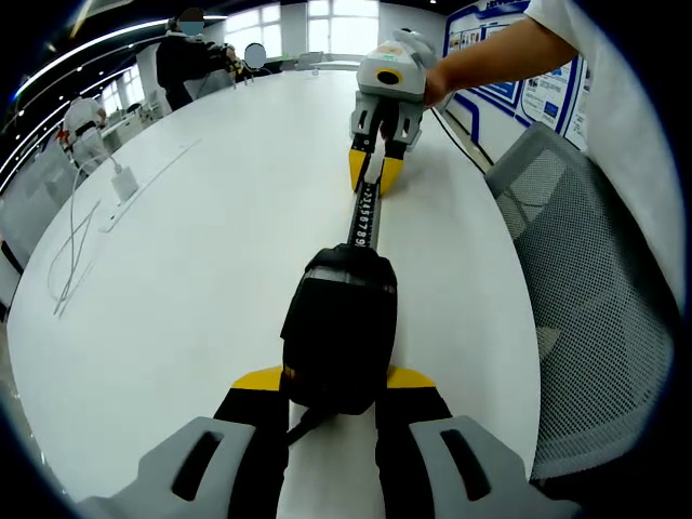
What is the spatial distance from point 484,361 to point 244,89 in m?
1.328

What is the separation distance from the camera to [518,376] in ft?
0.445

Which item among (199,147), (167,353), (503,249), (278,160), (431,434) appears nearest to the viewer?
(431,434)

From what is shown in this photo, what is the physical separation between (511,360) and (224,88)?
165.9cm

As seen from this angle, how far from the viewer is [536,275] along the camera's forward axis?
209 millimetres

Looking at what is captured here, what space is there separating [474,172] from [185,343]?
46.2 cm

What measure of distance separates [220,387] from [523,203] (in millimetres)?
427

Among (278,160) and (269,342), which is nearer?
(269,342)

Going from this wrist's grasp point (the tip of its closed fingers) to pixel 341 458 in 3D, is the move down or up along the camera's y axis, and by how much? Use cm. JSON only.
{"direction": "down", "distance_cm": 6.6}

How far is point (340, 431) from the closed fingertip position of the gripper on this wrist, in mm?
50

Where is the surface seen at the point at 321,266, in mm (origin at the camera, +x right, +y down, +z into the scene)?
(-7, 1, 87)

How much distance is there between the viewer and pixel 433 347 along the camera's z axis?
0.156 meters

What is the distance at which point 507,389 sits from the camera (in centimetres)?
13.0

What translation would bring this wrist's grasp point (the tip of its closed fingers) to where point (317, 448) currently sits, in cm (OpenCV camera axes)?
(-1.8, 6.0, -0.4)

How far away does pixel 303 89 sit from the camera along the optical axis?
2.344 ft

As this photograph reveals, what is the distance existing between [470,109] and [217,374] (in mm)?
3647

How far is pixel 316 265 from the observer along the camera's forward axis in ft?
0.288

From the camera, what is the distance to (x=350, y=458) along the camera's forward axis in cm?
10.7

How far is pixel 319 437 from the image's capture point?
11.6 centimetres

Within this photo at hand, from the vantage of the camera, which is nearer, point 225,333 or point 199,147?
point 225,333

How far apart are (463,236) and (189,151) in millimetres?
516

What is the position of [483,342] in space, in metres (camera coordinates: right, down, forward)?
(0.121, 0.066, 0.157)

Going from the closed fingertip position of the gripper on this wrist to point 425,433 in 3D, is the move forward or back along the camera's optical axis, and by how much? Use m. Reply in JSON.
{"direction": "back", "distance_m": 0.062}

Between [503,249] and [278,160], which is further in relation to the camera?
[278,160]

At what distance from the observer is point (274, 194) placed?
0.260 m

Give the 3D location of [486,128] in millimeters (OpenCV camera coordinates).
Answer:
(1815, -1690, 2051)

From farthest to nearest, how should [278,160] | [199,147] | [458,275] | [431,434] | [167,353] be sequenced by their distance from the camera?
[199,147] > [278,160] > [458,275] > [167,353] > [431,434]
